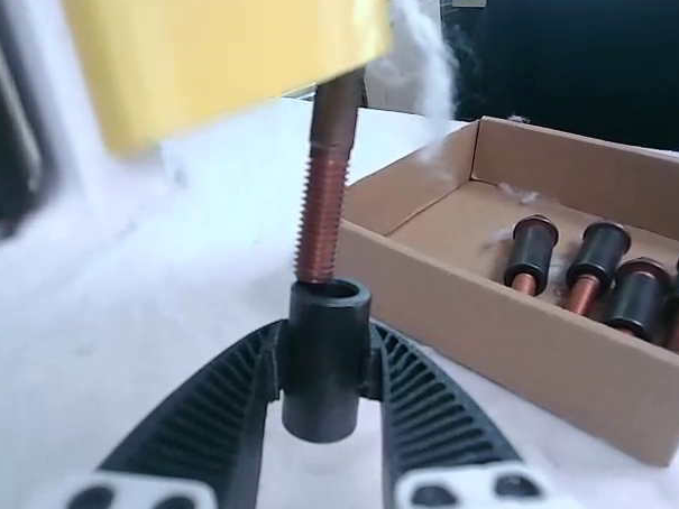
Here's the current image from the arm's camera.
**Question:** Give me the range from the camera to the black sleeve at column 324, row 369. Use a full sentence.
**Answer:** In this image, the depth of the black sleeve at column 324, row 369 is roughly 4.7 in.

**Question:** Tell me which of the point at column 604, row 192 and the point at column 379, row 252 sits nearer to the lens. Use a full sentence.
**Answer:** In the comparison between the point at column 604, row 192 and the point at column 379, row 252, the closer to the camera is the point at column 379, row 252.

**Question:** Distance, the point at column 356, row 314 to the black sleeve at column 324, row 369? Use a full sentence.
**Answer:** The distance of the point at column 356, row 314 from the black sleeve at column 324, row 369 is about 0.6 in.

